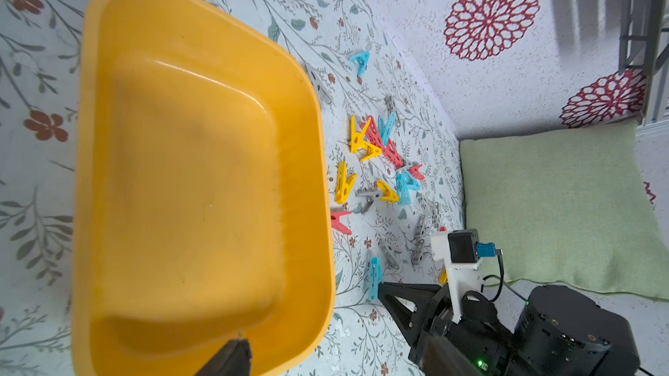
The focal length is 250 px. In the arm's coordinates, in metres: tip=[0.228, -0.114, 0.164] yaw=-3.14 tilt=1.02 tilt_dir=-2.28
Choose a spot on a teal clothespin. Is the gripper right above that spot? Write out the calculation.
Teal clothespin: pixel (359, 58)
Going straight down, the gripper lands at: (201, 312)
Gap right in the image ≈ 0.204 m
Gap up in the image ≈ 0.355 m
Image right, in the arm's axes = (cos(yaw), sin(yaw)) = (cos(-3.14), sin(-3.14)) = (-1.000, -0.002)
Image up, in the arm's axes = (-sin(yaw), cos(yaw)) = (0.002, -1.000)
Move = gap right × image right + gap up × image up = 0.204 × (-1.000, -0.002) + 0.355 × (0.002, -1.000) = (-0.203, -0.355) m
Goal = tip + move = (0.228, -0.114) + (-0.203, -0.355) = (0.025, -0.469) m
Distance to move = √((-0.203)² + (-0.355)²) = 0.409 m
Lined up (within 0.02 m)? 0.409 ≥ 0.02, so no
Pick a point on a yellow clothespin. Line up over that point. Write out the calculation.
Yellow clothespin: pixel (344, 184)
Going straight down, the gripper lands at: (201, 312)
Gap right in the image ≈ 0.159 m
Gap up in the image ≈ 0.135 m
Image right, in the arm's axes = (cos(yaw), sin(yaw)) = (cos(-3.14), sin(-3.14)) = (-1.000, -0.002)
Image up, in the arm's axes = (-sin(yaw), cos(yaw)) = (0.002, -1.000)
Move = gap right × image right + gap up × image up = 0.159 × (-1.000, -0.002) + 0.135 × (0.002, -1.000) = (-0.159, -0.135) m
Goal = tip + move = (0.228, -0.114) + (-0.159, -0.135) = (0.069, -0.249) m
Distance to move = √((-0.159)² + (-0.135)²) = 0.209 m
Lined up already (within 0.02 m)? 0.209 ≥ 0.02, so no
